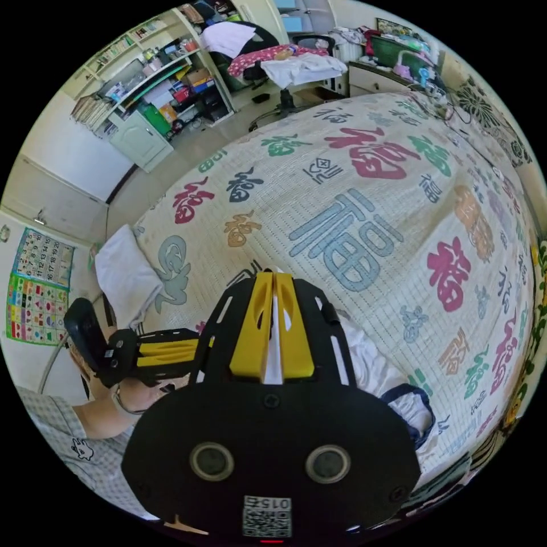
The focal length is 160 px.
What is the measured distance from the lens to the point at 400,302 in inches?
6.30

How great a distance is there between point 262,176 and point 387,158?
228mm

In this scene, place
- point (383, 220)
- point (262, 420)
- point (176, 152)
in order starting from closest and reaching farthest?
point (262, 420) → point (383, 220) → point (176, 152)

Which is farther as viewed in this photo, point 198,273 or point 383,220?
point 198,273

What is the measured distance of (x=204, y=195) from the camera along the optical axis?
0.254 meters

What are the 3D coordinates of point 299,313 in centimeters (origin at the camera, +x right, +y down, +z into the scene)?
(1.3, 1.9, 8.3)

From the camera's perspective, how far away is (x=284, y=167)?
8.93 inches

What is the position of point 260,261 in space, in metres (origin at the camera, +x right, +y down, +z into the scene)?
(-0.020, -0.022, 0.207)

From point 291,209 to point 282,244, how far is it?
0.054m

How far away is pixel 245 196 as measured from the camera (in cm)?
23.1

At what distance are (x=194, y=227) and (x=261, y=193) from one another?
0.125 meters

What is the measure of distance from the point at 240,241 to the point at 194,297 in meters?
0.108

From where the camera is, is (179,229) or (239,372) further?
(179,229)

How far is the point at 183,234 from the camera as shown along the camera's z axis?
247mm

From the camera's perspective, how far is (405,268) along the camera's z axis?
164 millimetres

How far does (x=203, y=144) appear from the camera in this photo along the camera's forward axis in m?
0.892

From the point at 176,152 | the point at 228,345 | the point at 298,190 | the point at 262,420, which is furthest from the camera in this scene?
the point at 176,152

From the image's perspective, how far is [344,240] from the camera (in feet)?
0.617

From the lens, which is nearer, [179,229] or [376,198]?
[376,198]

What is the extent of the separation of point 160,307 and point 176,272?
2.72 inches

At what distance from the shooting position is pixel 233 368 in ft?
0.193

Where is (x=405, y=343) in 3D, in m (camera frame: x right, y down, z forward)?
(0.162, 0.082, 0.149)

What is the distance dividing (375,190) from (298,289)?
0.692ft
